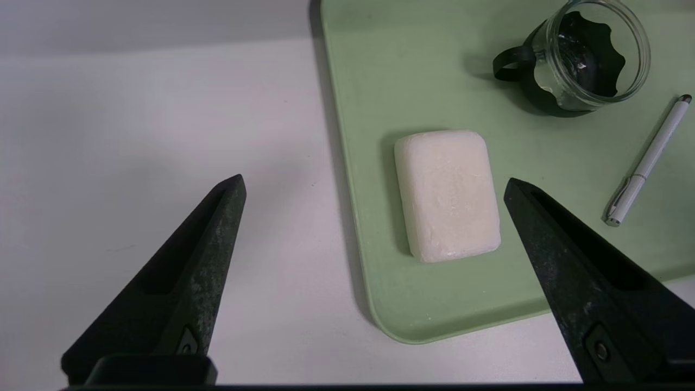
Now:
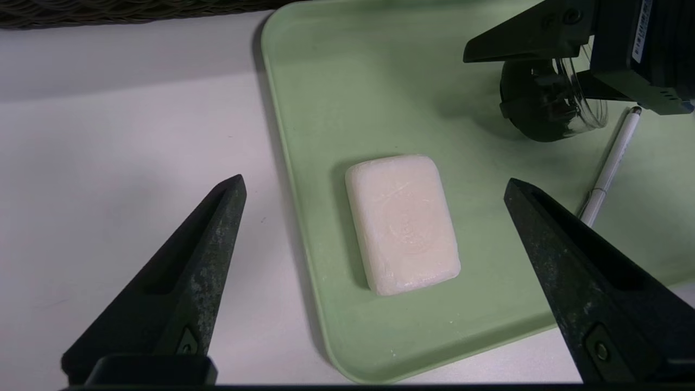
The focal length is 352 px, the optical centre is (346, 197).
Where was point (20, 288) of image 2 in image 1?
[94, 232]
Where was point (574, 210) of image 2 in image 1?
[607, 198]
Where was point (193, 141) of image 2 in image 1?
[250, 103]
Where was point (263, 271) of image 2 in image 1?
[312, 232]
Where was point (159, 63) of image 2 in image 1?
[219, 24]
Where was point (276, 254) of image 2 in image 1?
[325, 217]
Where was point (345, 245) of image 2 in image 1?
[390, 213]
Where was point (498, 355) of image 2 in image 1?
[526, 326]
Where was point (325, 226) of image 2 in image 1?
[372, 193]
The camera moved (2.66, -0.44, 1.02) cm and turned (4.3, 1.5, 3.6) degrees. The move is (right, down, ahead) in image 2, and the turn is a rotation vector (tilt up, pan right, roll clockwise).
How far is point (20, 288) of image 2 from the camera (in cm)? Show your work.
Same point in image 1: (94, 232)
Lens distortion: small
Corrected for the turn = (94, 232) rotated by (-4.3, -1.5, -3.6) degrees = (80, 277)
Parallax in x = 80 - 20 = 60 px
Pixels from centre = 80 - 346 = -266 px
Depth = (focal length × move right - pixels from centre × move ahead) / parallax = (352 × 2.66 - (-266) × 1.02) / 60 = (936.32 - (-271.32)) / 60 = 1207.64 / 60 = 20.1 cm
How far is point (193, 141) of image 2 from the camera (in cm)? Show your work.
Same point in image 1: (250, 103)
Lens distortion: small
Corrected for the turn = (250, 103) rotated by (-4.3, -1.5, -3.6) degrees = (237, 137)
Parallax in x = 237 - 193 = 44 px
Pixels from centre = 237 - 346 = -109 px
Depth = (focal length × move right - pixels from centre × move ahead) / parallax = (352 × 2.66 - (-109) × 1.02) / 44 = (936.32 - (-111.18)) / 44 = 1047.5 / 44 = 23.8 cm
